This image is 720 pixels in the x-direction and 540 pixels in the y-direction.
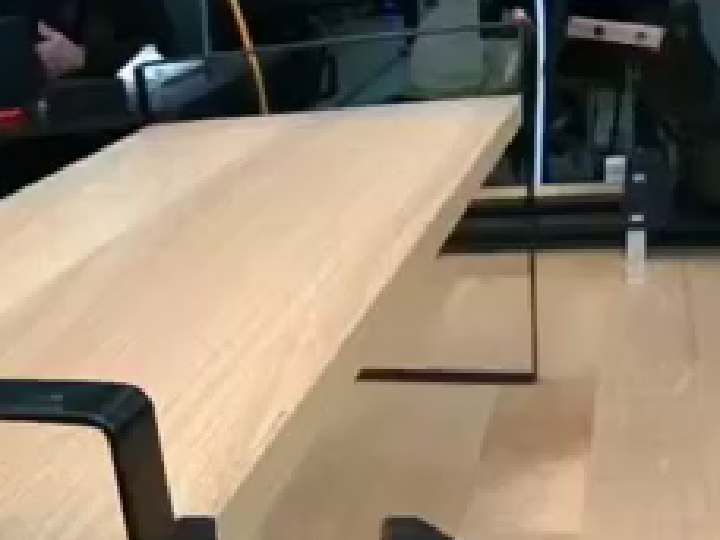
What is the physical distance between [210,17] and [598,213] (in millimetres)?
2218

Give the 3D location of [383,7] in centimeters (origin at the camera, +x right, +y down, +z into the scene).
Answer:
(5.6, -86.0, 355.7)

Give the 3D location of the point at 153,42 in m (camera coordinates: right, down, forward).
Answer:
(-0.548, -0.588, 2.684)

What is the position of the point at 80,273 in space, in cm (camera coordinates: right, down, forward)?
(-8.8, 0.1, 31.4)

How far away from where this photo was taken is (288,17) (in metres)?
3.555

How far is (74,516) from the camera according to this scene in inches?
6.83

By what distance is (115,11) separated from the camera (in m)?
2.624

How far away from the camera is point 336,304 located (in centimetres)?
26.4

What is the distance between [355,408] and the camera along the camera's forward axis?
0.546 metres

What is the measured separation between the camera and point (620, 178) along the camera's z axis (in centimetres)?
85.2

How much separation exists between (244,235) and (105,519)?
0.171 meters

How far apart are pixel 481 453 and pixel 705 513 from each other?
0.339 feet

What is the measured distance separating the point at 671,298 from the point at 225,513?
523mm

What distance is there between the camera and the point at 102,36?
8.477 feet

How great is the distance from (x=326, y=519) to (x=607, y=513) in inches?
4.55

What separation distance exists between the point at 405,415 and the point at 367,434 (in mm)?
26

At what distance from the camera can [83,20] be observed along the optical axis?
8.400ft

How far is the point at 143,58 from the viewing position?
249.3 centimetres
